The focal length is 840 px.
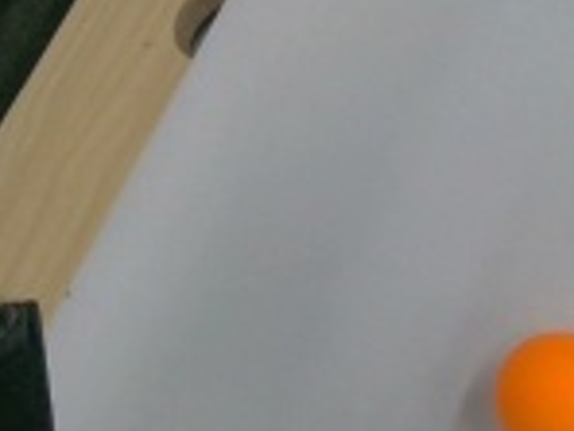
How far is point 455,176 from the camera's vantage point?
1.044 ft

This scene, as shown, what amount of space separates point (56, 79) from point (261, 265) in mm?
169

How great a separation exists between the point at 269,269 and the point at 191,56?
13.3 centimetres

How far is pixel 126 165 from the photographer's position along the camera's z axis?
0.40 meters

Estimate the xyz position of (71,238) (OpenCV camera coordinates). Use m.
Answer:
(-0.095, 0.011, 0.390)

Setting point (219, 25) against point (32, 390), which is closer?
point (32, 390)

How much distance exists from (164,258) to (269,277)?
4.7 centimetres

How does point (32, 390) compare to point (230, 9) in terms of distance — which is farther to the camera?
point (230, 9)

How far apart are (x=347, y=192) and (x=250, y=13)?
4.07 inches

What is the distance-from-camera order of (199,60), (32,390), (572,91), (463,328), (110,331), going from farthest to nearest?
(199,60)
(110,331)
(572,91)
(463,328)
(32,390)

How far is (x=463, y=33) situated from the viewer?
344mm

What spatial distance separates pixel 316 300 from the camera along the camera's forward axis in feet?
1.04

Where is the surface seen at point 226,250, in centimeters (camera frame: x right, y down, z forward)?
(-2.3, 1.4, 33.8)

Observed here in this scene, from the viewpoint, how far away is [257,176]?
1.140 ft

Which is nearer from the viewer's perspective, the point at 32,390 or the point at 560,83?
the point at 32,390

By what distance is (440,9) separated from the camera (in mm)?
352

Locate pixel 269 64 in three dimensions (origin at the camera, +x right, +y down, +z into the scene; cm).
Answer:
(-0.6, -6.4, 36.9)

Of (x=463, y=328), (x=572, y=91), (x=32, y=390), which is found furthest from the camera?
(x=572, y=91)

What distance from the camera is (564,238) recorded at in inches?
11.56

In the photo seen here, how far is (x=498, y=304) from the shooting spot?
29.2cm

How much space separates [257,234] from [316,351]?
55mm

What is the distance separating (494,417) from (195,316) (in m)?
0.12

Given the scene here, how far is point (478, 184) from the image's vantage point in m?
0.31
